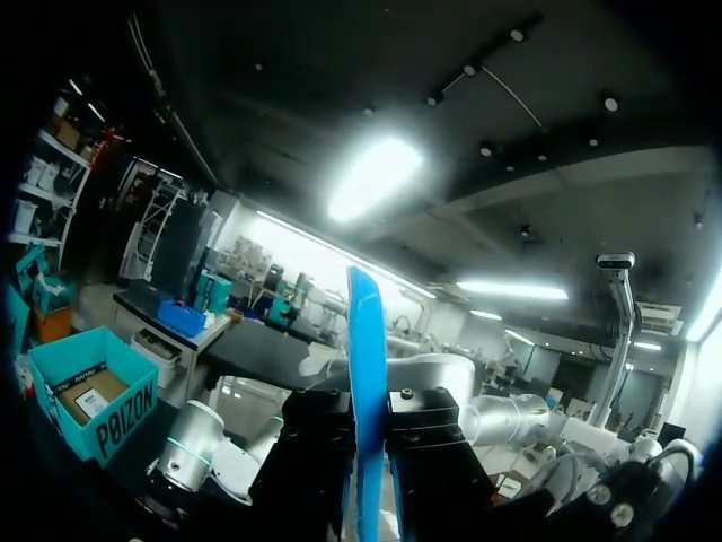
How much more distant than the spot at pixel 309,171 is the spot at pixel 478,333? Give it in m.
That's about 1.79 m.
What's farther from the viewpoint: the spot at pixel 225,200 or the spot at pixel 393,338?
The spot at pixel 225,200, by depth.
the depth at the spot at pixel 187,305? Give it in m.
Estimated at 1.38 m.
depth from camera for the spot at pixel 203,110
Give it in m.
Approximately 1.95 m.
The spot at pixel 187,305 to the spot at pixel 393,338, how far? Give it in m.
Approximately 1.60 m.
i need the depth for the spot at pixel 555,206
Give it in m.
Close to 1.86 m.
